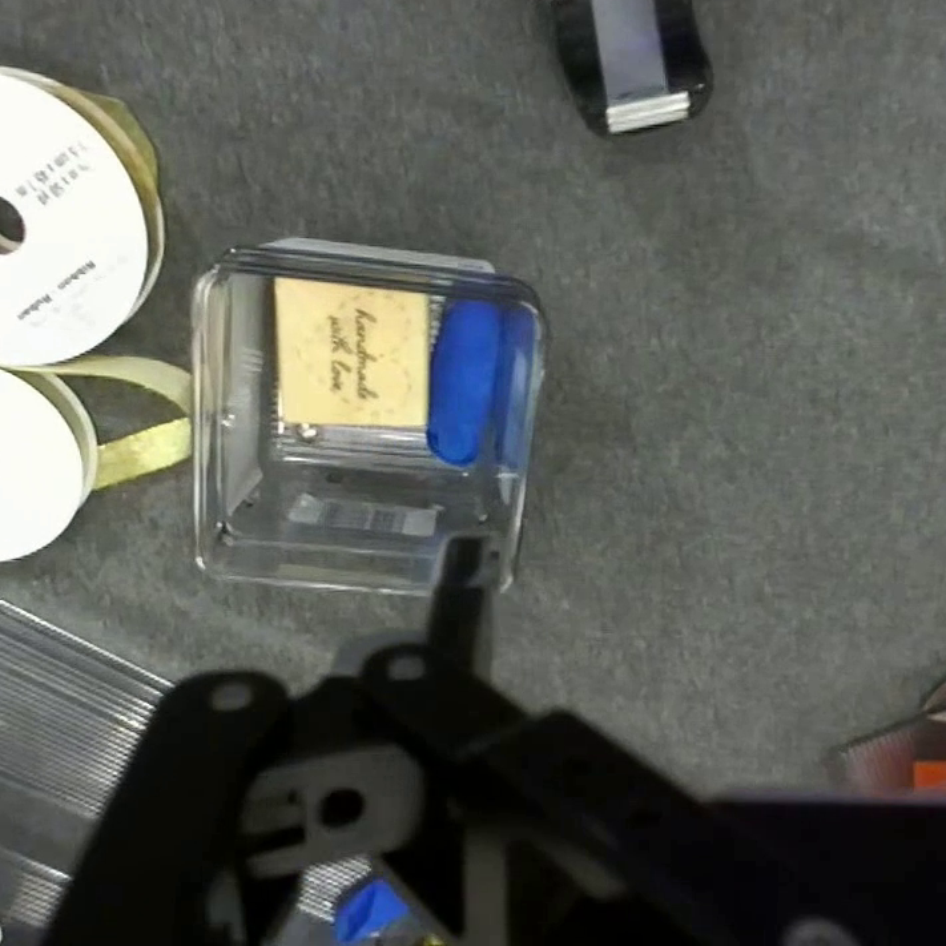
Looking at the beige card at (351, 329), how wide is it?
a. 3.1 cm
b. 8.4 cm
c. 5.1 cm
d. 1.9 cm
c. 5.1 cm
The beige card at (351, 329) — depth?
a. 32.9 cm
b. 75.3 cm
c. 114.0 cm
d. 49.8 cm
a. 32.9 cm
